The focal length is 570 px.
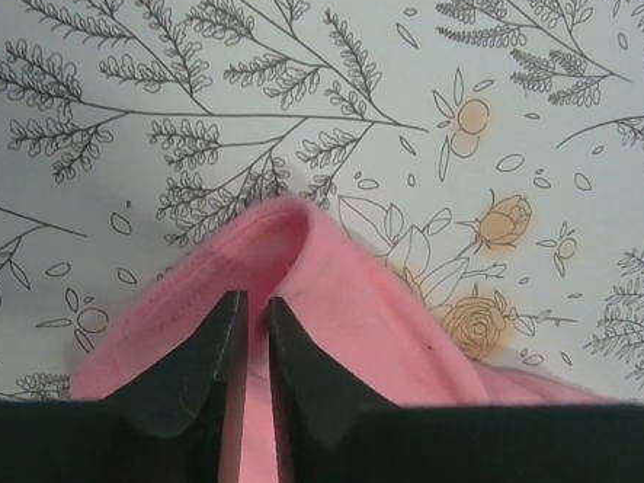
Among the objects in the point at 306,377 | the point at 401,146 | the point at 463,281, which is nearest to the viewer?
the point at 306,377

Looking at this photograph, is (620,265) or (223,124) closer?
(223,124)

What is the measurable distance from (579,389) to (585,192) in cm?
8.2

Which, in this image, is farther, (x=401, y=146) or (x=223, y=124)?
(x=401, y=146)

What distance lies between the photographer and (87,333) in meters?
0.154

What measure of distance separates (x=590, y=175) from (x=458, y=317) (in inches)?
2.53

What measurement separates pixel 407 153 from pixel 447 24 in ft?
0.121

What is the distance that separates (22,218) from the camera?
0.138 metres

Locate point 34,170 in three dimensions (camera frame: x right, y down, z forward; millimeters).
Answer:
(-72, -18, 135)

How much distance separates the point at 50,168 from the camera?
13.6 centimetres

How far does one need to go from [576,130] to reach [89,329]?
162mm

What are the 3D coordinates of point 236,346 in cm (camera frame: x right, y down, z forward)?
(-1.9, 2.3, 12.5)

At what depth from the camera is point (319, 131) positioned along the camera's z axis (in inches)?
6.26

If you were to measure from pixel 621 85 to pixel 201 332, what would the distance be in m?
0.157

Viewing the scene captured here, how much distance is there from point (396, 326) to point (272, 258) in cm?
5.0

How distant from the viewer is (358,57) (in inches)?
6.15

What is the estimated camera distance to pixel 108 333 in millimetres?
156

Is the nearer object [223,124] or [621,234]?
[223,124]

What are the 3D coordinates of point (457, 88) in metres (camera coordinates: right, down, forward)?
(0.039, -0.044, 0.170)

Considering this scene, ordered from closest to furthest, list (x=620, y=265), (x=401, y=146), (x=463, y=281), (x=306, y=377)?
(x=306, y=377) → (x=401, y=146) → (x=463, y=281) → (x=620, y=265)

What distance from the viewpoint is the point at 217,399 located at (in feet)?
0.277

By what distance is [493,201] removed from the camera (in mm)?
188

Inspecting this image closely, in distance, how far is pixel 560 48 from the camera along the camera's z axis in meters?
0.178
